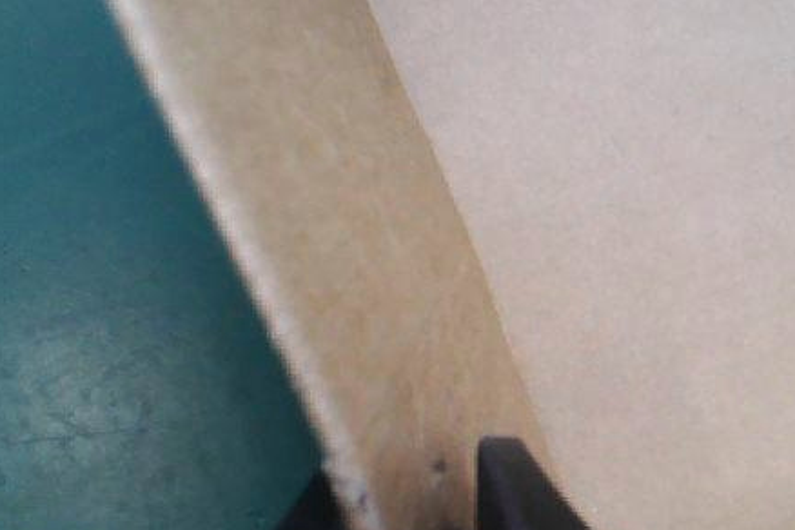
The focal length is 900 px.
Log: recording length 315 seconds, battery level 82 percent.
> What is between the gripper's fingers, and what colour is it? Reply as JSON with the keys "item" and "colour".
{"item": "edge of a flat panel or board", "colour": "tan"}
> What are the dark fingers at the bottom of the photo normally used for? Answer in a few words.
Gripping and holding things
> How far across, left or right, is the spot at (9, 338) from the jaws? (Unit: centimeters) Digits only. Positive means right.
-8.8
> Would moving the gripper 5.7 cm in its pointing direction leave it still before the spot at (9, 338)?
Yes
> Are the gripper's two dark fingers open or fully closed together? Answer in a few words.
Open, with a gap between
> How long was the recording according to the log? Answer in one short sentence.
The recording was 315 seconds long.
